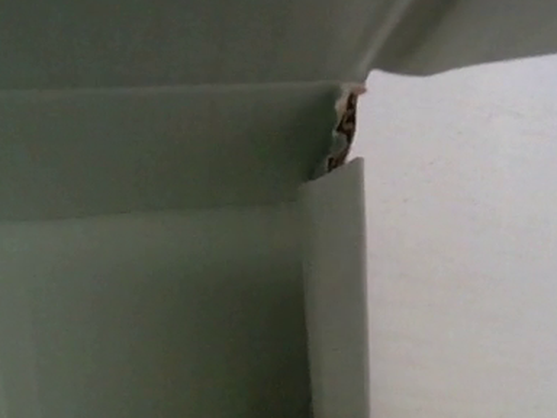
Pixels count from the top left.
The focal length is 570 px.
Point [77, 185] is how far from the camera, in centimeters?
Somewhere near 10.6 centimetres.
Point [374, 156] is how far from the camera, in centimeters?
Somewhere near 11.2 centimetres.
Point [453, 166] is how far from the camera, in centimeters?
Somewhere near 11.3 centimetres.
Point [504, 199] is how far from the camera, in centimeters?
Somewhere near 11.3 centimetres.
Point [456, 89] is how far from the camera, in centimeters?
Somewhere near 11.6 centimetres.
Point [38, 380] is how far from the camera, in centimeters?
Somewhere near 10.3 centimetres.
